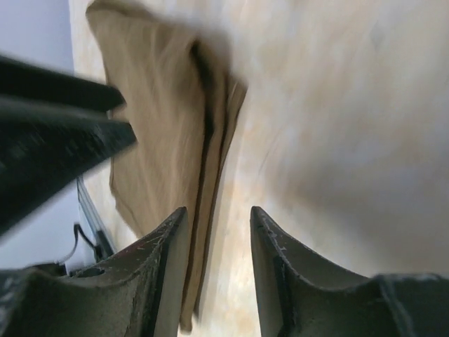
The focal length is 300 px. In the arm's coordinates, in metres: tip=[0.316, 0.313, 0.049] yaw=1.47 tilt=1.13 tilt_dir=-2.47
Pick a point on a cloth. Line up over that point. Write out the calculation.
Cloth: at (172, 80)
Spot straight below the gripper: (266, 202)
Offset right in the image: about -0.045 m
Offset up in the image: about 0.067 m
Image right, in the arm's axes = (cos(yaw), sin(yaw)) = (cos(1.47), sin(1.47)) = (0.101, 0.995)
Image up, in the arm's axes = (-sin(yaw), cos(yaw)) = (-0.995, 0.101)
Move = offset right * image right + offset up * image up = -0.045 * (0.101, 0.995) + 0.067 * (-0.995, 0.101) = (-0.071, -0.038) m
Target = tip + move = (0.316, 0.313) + (-0.071, -0.038) = (0.245, 0.275) m
Length of the move = sqrt((-0.071)^2 + (-0.038)^2) = 0.081 m
Lined up already (within 0.02 m)? 0.081 >= 0.02, so no
